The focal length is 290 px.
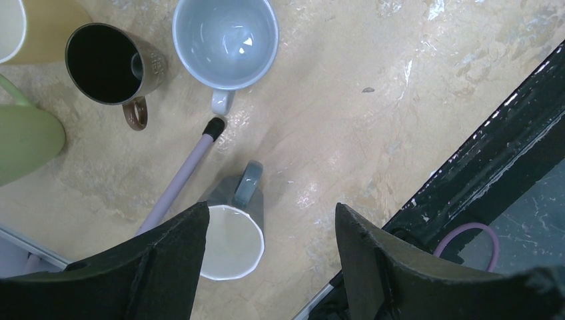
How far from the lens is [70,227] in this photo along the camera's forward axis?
39.0 centimetres

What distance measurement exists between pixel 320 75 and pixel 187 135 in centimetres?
17.7

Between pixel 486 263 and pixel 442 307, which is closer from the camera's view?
pixel 442 307

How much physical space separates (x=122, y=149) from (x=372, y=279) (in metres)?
0.359

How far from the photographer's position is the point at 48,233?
39.3cm

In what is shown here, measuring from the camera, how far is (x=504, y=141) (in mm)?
356

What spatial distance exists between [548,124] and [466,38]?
0.501 feet

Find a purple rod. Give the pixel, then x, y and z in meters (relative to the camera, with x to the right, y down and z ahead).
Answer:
(183, 180), at (-0.108, 0.019, 0.298)

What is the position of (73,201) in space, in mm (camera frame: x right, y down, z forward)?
(-285, 51, 378)

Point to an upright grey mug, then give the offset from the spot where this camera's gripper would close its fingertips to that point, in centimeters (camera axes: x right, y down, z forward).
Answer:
(230, 240), offset (-4.8, 5.2, 13.1)

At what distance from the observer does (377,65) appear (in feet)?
1.083

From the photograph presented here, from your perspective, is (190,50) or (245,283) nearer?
(190,50)

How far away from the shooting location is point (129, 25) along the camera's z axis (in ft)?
1.027

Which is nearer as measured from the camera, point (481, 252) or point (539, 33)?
point (539, 33)

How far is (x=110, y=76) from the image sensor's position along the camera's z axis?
28.7 cm

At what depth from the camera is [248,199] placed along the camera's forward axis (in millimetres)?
271

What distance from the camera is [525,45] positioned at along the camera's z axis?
1.066ft

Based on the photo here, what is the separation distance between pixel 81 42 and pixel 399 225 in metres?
0.411

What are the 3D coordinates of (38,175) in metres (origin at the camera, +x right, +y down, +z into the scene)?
(-0.321, 0.017, 0.366)
